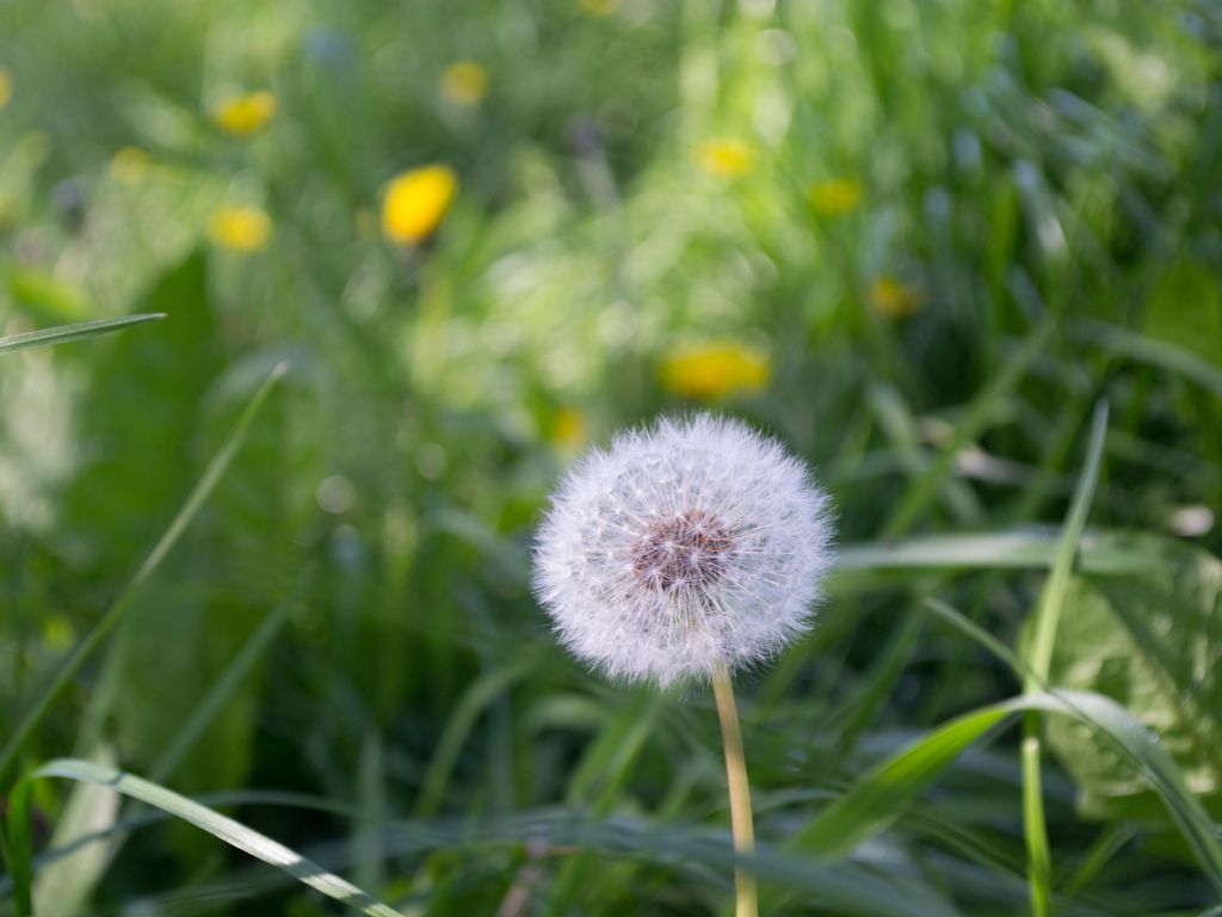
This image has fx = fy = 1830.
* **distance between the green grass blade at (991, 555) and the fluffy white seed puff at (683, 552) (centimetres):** 10
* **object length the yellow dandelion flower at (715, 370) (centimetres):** 3
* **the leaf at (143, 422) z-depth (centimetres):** 45
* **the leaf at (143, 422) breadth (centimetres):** 3
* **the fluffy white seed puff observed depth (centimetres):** 26
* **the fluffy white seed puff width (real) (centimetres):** 4
